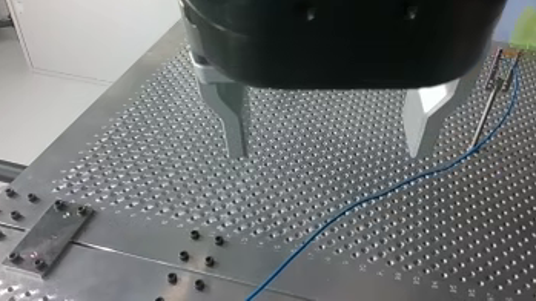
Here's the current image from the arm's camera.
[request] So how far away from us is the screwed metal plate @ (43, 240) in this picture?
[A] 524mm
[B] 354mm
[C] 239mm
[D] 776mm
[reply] A
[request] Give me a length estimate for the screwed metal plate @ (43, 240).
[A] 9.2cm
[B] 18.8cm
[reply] A
